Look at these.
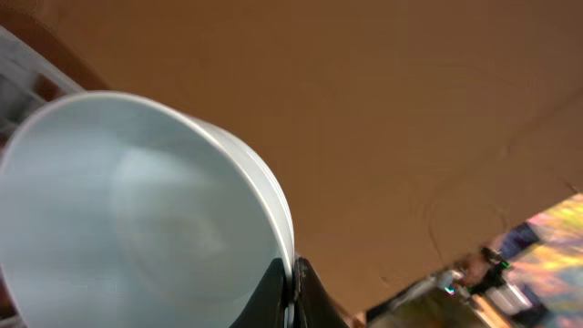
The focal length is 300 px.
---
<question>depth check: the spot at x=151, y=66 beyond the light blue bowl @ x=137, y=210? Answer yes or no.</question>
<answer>yes</answer>
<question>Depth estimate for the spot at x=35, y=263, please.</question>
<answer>It's about 11.8cm away.</answer>
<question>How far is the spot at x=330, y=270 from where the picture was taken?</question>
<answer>It's about 56.5cm away.</answer>
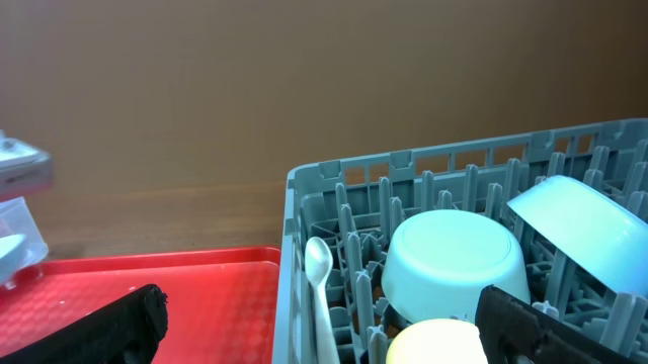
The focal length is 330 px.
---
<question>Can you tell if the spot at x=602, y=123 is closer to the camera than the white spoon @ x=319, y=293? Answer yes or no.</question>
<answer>no</answer>
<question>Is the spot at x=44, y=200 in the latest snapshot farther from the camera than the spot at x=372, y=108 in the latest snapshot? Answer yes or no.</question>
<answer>yes</answer>
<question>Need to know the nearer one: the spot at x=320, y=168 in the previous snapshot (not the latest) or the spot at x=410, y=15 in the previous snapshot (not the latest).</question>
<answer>The spot at x=410, y=15 in the previous snapshot (not the latest) is in front.</answer>
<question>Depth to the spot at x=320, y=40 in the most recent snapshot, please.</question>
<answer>54.5cm, roughly.</answer>
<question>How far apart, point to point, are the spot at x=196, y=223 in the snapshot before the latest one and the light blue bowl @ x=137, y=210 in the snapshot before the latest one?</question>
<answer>My estimate is 2.9cm.</answer>
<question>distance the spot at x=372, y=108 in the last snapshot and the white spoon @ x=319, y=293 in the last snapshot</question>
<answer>That's roughly 37.5cm.</answer>
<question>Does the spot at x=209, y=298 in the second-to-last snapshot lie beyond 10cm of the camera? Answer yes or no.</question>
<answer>yes</answer>
